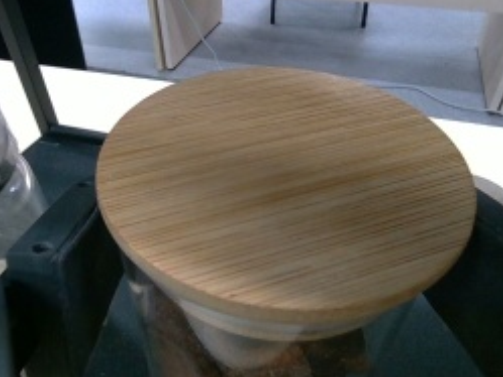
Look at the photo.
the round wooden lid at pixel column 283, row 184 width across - 5 cm
